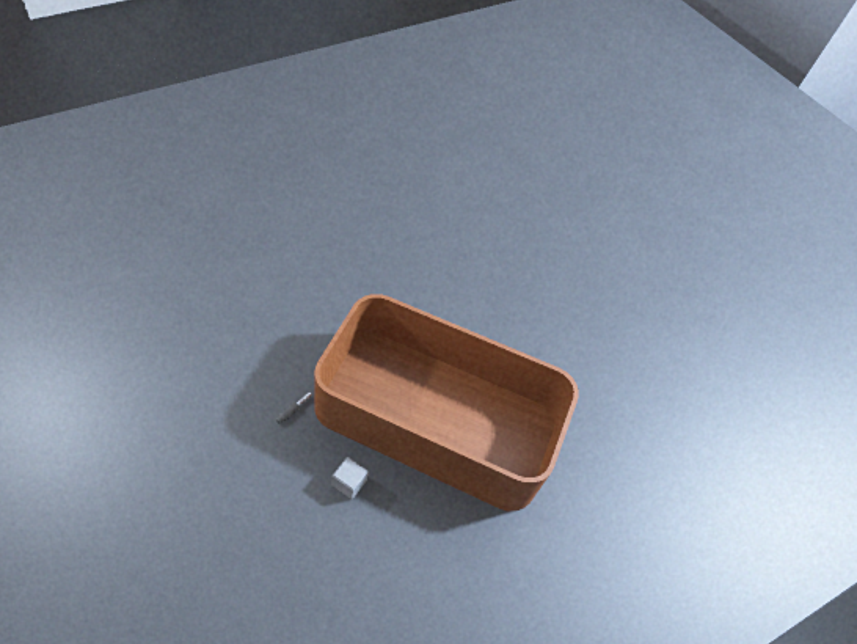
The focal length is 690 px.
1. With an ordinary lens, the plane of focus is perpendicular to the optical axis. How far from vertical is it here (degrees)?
53 deg.
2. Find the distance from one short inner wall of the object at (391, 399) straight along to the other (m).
0.21 meters.
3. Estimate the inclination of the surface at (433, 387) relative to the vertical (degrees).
90 deg.
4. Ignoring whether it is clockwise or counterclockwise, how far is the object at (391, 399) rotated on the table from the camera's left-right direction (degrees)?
23 deg.
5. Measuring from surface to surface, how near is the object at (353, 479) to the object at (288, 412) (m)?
0.07 meters.
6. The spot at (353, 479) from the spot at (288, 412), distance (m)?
0.09 meters.
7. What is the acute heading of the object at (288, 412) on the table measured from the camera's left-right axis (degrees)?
50 deg.
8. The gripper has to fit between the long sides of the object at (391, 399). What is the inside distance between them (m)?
0.11 meters.
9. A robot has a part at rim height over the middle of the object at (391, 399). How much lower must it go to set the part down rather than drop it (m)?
0.06 meters.
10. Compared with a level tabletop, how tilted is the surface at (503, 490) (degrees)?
90 deg.
